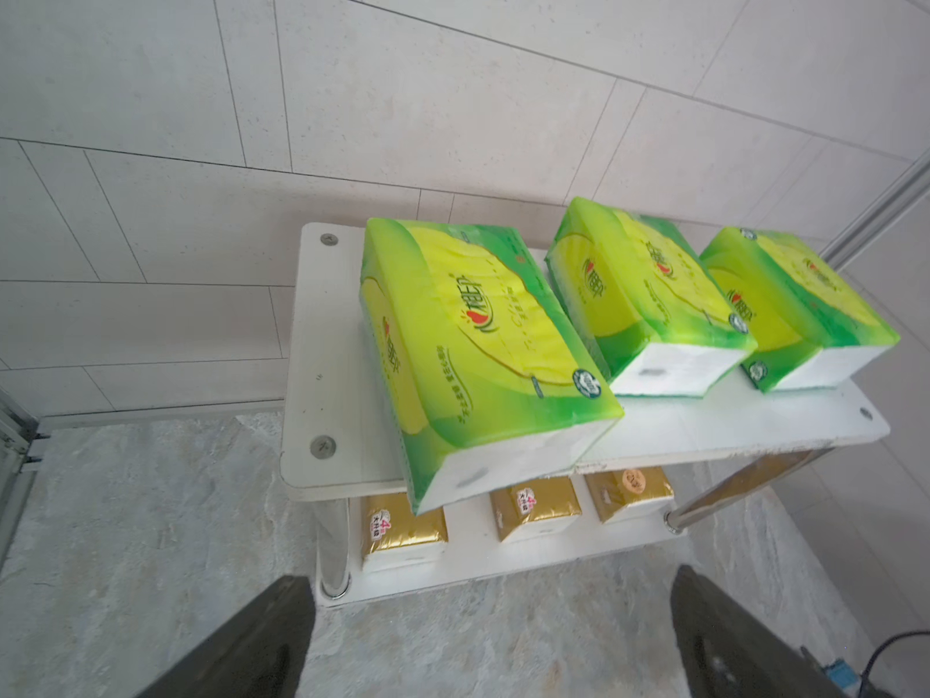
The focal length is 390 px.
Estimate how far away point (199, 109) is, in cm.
30.5
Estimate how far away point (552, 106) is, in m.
0.388
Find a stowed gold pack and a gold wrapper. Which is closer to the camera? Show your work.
Stowed gold pack: pixel (535, 507), depth ≈ 43.2 cm
Gold wrapper: pixel (621, 488), depth ≈ 48.2 cm
Comparison: 43.2 < 48.2
Closer: stowed gold pack
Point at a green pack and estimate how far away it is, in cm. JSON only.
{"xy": [818, 330], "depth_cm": 29.1}
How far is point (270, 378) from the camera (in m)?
0.552
